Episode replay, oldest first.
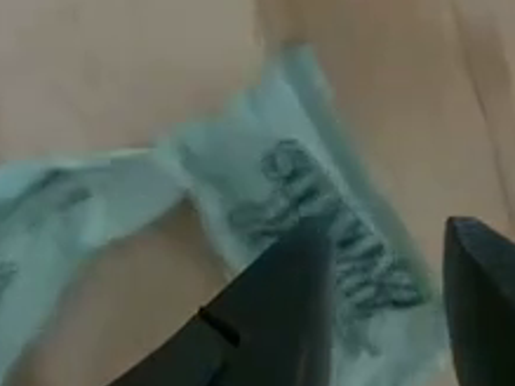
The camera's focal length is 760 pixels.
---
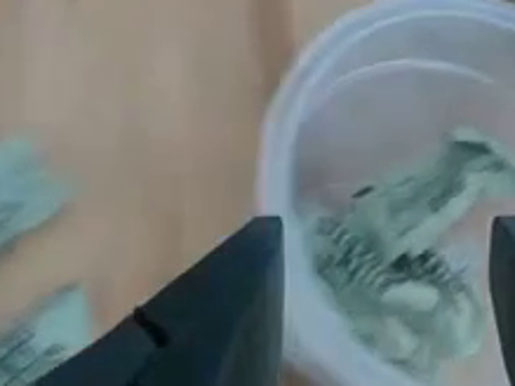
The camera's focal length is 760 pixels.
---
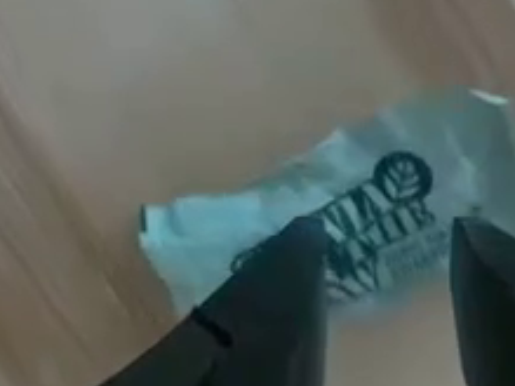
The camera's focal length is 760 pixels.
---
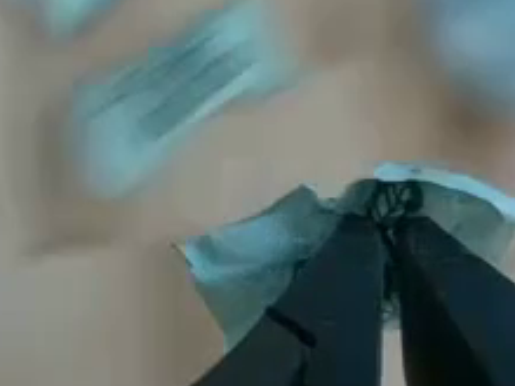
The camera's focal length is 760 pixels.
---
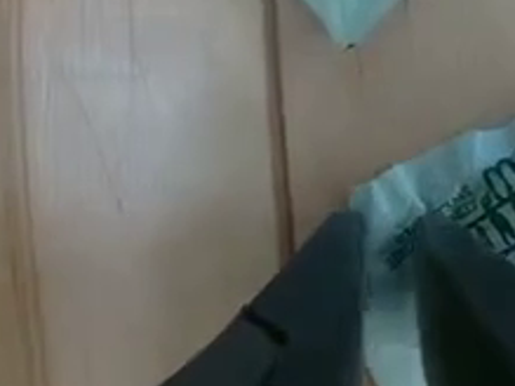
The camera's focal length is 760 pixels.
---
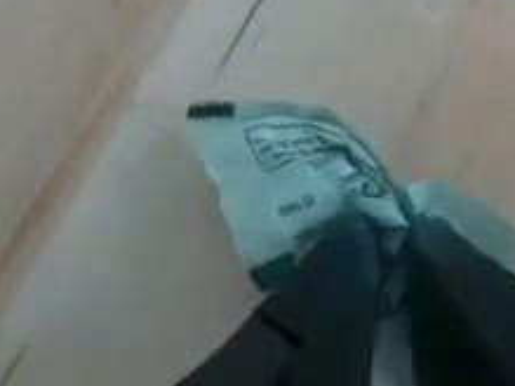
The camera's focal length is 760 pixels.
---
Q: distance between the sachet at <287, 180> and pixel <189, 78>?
about 28mm
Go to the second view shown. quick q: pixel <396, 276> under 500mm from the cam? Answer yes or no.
yes
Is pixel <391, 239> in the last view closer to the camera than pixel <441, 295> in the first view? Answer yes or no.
yes
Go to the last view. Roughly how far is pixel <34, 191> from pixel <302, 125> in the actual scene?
about 43mm
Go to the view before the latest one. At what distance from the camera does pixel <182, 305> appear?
about 112mm
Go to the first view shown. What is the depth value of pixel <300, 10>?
about 130mm
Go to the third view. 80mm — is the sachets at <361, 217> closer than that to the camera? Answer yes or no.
no
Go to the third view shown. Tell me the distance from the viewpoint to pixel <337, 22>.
about 114mm
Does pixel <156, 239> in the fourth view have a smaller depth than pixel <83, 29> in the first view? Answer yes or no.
no
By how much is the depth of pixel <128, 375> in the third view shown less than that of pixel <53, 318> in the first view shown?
55mm
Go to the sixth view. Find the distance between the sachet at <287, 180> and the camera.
about 113mm
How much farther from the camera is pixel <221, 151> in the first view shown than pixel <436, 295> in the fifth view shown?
31mm
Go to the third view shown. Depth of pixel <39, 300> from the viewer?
about 124mm
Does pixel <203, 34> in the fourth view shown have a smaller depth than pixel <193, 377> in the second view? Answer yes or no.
no
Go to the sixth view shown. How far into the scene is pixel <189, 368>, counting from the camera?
about 111mm
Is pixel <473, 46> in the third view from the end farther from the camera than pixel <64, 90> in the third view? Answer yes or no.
yes
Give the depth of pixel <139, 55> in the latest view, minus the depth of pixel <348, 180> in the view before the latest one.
21mm
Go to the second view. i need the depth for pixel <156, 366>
about 68mm
